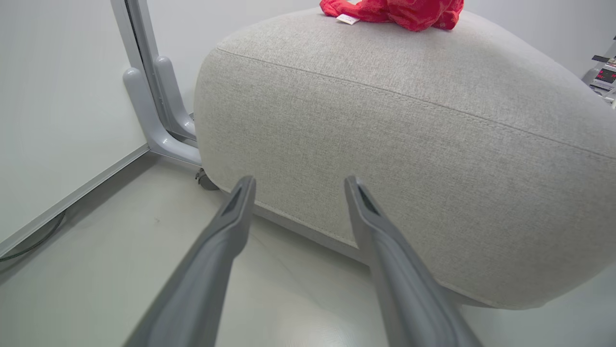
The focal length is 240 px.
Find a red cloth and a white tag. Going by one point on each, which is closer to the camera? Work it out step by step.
Red cloth: pixel (417, 15), depth ≈ 29.8 cm
White tag: pixel (345, 18), depth ≈ 33.0 cm
Compare the depths: 29.8 < 33.0
Closer to the camera: red cloth
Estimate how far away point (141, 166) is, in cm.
58.6
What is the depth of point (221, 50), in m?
0.306
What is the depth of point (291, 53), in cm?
27.2
